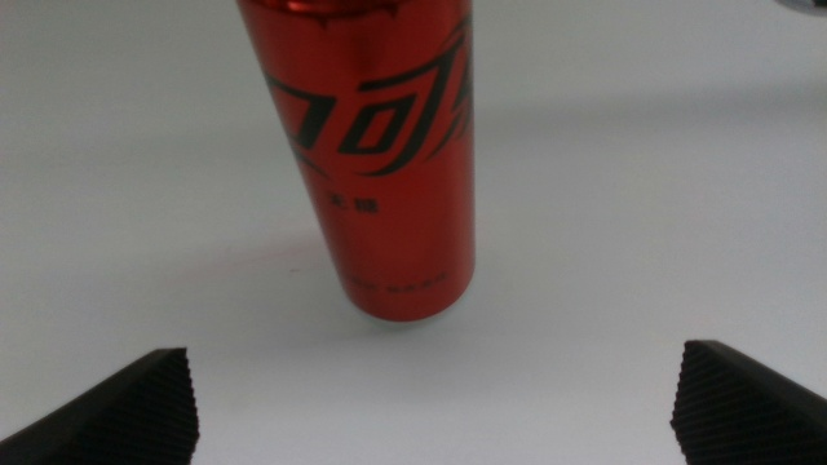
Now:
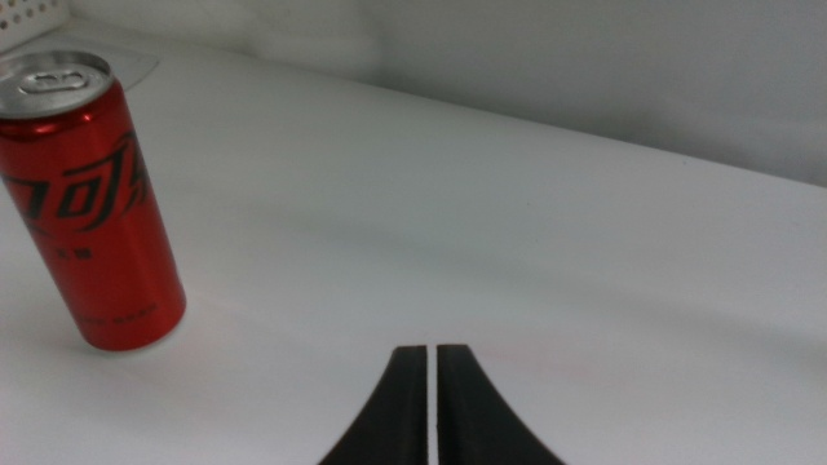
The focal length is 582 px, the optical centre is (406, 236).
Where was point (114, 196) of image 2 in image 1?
moved
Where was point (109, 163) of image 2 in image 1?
moved
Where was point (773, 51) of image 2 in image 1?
out of view
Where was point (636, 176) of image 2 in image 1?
out of view
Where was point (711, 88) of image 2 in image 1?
out of view
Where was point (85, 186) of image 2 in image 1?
moved
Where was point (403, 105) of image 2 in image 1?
out of view
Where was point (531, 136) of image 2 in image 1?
out of view
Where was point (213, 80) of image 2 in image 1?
out of view
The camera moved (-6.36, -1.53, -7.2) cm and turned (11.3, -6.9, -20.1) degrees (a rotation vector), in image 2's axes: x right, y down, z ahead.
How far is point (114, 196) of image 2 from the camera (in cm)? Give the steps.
Same point in image 1: it moved, so can't triangulate
Estimated depth ≈ 25.8 cm
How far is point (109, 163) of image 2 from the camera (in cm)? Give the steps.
Same point in image 1: it moved, so can't triangulate
Estimated depth ≈ 24.9 cm
